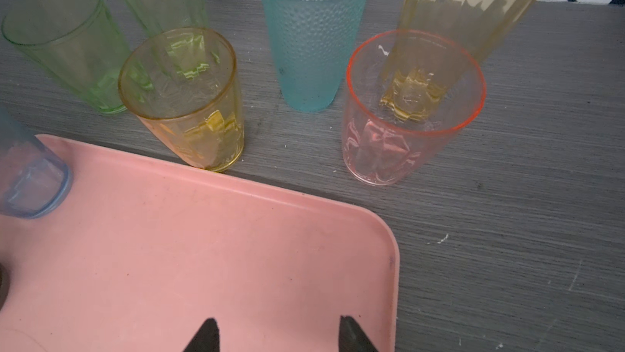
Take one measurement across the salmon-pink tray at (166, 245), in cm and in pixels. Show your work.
Actual size ≈ 32.0 cm
Opposite edges: (9, 272), (397, 272)
Apparent size = 397 - 9 = 388 px
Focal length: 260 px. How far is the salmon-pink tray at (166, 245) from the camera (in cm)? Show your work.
Distance from the camera = focal length · actual size / apparent size = 260 · 32.0 / 388 = 21.4 cm
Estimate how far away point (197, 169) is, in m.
0.24
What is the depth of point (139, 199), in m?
0.24
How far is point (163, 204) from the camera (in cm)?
23.6
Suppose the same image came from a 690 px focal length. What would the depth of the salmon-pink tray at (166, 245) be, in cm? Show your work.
Distance from the camera = focal length · actual size / apparent size = 690 · 32.0 / 388 = 56.9 cm
